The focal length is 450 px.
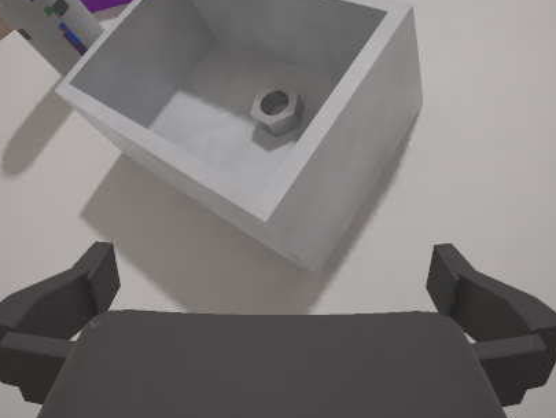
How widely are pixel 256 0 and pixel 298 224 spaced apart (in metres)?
0.130

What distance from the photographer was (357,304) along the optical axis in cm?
20.1

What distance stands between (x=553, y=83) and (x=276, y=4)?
6.27 inches

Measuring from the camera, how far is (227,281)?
0.227 m

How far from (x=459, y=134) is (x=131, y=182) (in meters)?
0.198

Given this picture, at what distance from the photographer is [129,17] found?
9.27 inches

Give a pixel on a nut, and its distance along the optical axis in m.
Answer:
(273,101), 0.253 m

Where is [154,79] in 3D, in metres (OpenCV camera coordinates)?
(-0.080, -0.083, 0.273)

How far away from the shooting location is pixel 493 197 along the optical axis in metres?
0.199

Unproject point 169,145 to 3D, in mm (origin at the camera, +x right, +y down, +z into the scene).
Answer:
(-45, -26, 180)

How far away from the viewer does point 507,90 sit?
217mm

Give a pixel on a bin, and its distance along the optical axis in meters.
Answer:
[212, 80], 0.285 meters

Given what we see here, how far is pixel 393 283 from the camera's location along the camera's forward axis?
0.655 feet

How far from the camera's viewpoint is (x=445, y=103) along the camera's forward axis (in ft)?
0.743

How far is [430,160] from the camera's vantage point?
0.713ft
